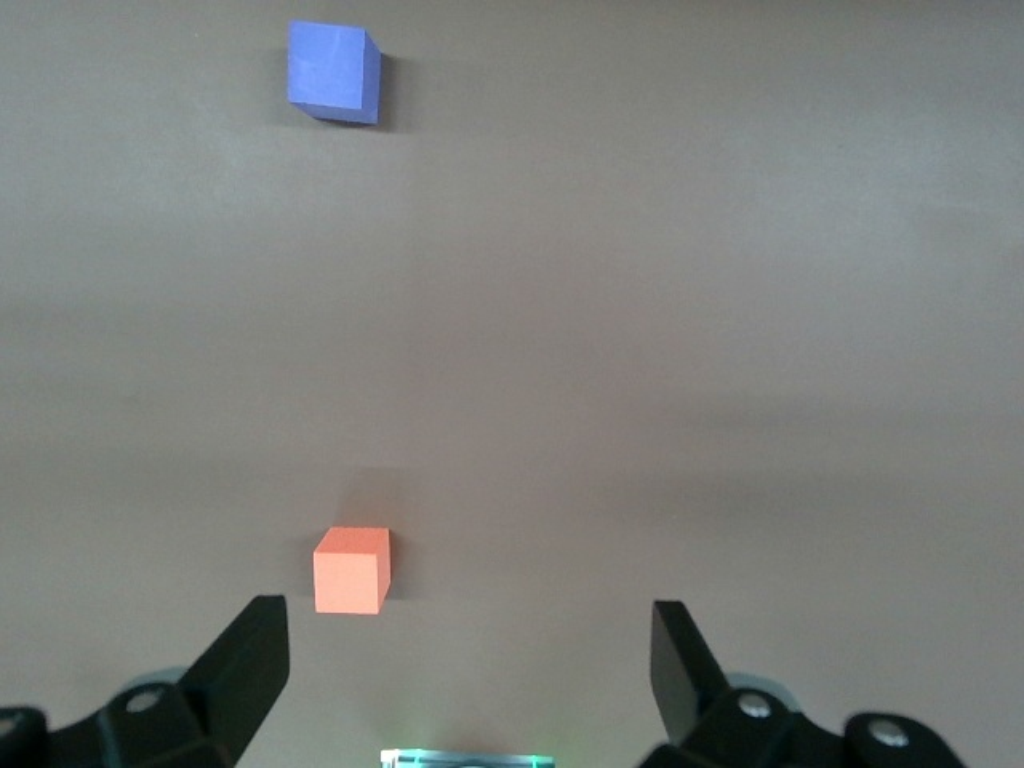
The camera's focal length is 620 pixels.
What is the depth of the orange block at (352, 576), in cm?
59.0
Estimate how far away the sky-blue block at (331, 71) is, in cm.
49.7
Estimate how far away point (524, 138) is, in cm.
55.5
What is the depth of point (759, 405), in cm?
61.1
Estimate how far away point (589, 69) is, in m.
0.543
